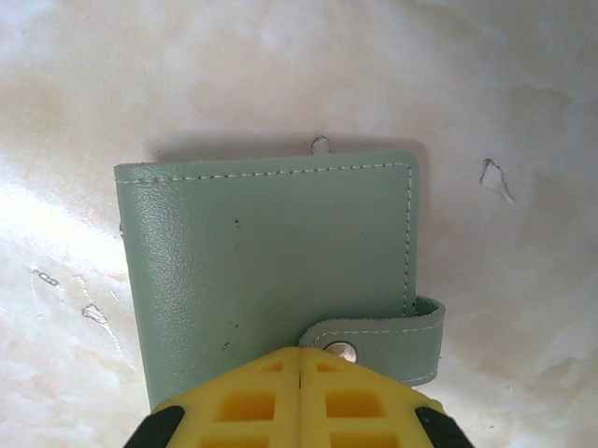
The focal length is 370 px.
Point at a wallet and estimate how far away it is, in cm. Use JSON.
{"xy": [258, 257], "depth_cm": 8.8}
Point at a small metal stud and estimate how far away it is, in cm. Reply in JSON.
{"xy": [346, 350], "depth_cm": 8.9}
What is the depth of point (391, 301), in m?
0.09
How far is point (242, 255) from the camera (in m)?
0.09
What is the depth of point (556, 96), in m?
0.11
